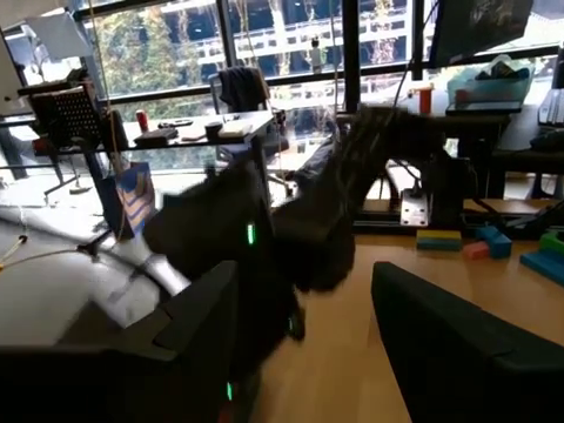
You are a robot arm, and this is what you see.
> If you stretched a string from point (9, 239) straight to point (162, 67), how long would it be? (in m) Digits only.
2.07
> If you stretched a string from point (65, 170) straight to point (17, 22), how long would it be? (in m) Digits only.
1.48
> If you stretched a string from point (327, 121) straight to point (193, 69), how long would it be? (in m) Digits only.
1.36
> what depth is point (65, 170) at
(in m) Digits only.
3.99
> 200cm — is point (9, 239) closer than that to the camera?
Nope
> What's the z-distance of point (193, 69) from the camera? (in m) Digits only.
3.57
